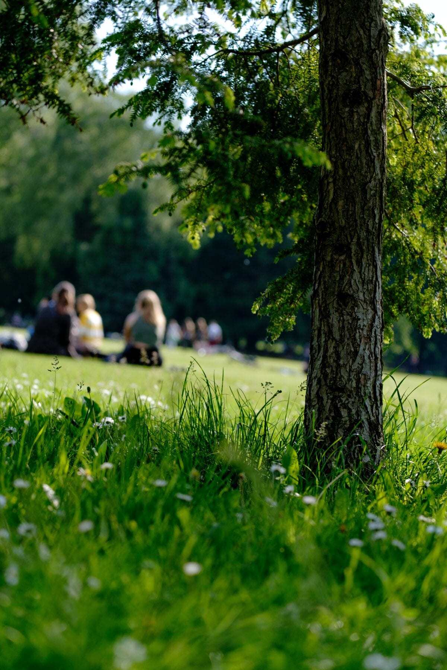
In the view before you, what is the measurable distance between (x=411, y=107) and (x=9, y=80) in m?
2.80

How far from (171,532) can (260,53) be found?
3253 mm

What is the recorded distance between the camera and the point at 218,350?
33.9 m

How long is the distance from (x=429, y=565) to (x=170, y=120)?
2.59 metres

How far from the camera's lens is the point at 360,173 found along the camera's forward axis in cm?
340

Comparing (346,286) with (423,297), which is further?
(423,297)

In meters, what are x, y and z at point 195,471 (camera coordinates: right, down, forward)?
(-0.13, 0.65, 2.80)

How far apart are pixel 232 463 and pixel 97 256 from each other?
43352 mm

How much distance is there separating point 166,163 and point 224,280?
47776 millimetres

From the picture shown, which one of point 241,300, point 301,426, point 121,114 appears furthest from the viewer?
point 241,300

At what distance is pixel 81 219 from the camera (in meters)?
45.9

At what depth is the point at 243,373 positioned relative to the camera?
17.2 metres

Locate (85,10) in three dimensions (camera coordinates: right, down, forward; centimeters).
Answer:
(-85, -200, 361)

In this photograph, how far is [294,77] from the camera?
408 centimetres

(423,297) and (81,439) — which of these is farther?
(423,297)

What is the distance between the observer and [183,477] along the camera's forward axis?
8.93 ft

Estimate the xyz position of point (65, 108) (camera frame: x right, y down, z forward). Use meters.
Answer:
(-0.94, -1.34, 3.49)

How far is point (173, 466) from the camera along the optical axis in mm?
3027

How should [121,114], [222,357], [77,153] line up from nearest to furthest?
[121,114]
[222,357]
[77,153]

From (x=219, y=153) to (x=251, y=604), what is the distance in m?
2.01

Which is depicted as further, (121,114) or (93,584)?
(121,114)

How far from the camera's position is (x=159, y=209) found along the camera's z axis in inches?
149

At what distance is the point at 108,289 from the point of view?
46.3 meters
